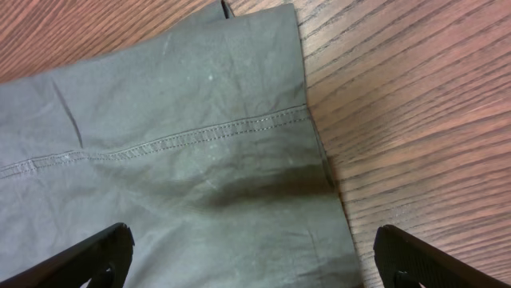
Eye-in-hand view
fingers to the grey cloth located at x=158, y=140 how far 146 millimeters
